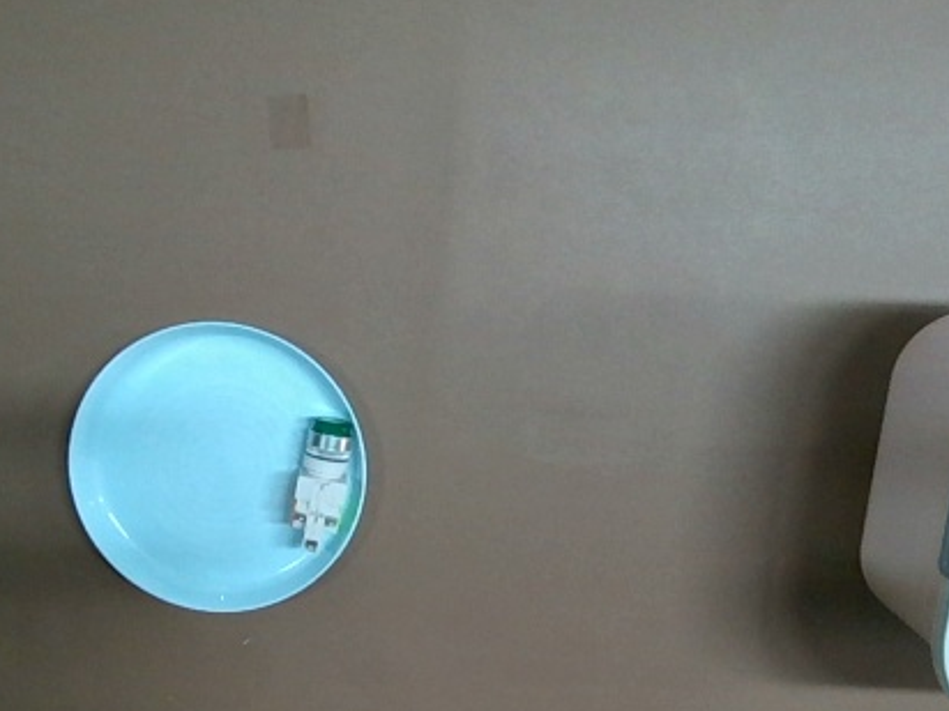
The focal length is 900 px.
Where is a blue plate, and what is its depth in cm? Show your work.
Location: (192, 424)
Opposite edges: (70, 467), (365, 467)
Size in the image = 365 - 70 = 295 px
True size ≈ 18.5 cm
Distance from the camera = focal length · true size / size in the image = 900 · 18.5 / 295 = 56.4 cm
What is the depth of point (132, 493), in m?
0.571
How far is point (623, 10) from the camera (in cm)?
51.4
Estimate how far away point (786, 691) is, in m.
0.609
